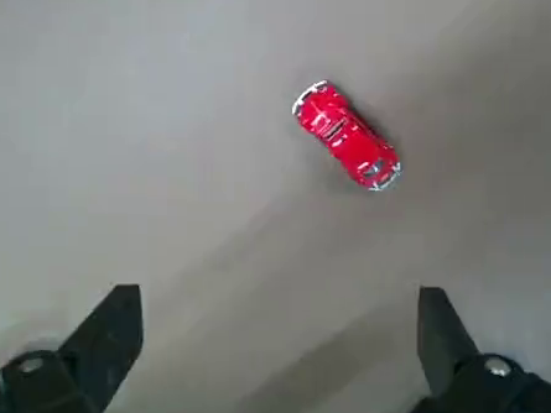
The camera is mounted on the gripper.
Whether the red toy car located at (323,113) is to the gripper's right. yes
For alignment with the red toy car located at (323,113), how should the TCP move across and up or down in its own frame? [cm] 1.8 centimeters right; 3.9 centimeters up
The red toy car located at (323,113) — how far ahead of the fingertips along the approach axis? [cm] around 28.1 centimeters
